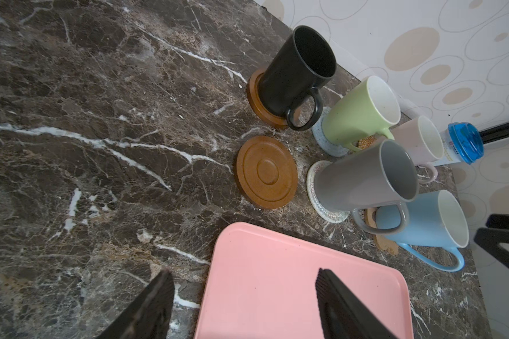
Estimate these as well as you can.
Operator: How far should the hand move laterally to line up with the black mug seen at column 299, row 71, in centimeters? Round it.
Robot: It's 7 centimeters to the right.
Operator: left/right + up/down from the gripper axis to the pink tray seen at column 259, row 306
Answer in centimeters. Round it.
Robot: The sideways and vertical offset from the gripper's axis to the pink tray seen at column 259, row 306 is 2 centimeters to the right and 16 centimeters down.
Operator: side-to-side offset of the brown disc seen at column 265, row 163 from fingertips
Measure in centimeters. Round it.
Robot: Roughly 3 centimeters to the right for the brown disc seen at column 265, row 163.
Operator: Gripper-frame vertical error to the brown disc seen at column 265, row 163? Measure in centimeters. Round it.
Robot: The TCP, moving up or down in the end effector's frame to center on the brown disc seen at column 265, row 163, needs to go 4 centimeters down.
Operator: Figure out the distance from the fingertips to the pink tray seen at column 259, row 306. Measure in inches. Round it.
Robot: The fingertips are 7 inches from the pink tray seen at column 259, row 306.
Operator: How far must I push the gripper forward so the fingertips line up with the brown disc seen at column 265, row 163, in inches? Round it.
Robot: That'd be 8 inches.
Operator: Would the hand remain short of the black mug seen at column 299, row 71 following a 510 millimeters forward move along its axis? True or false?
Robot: false
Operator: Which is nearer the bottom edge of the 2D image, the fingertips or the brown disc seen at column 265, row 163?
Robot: The fingertips are nearer the bottom of the 2D image than the brown disc seen at column 265, row 163.
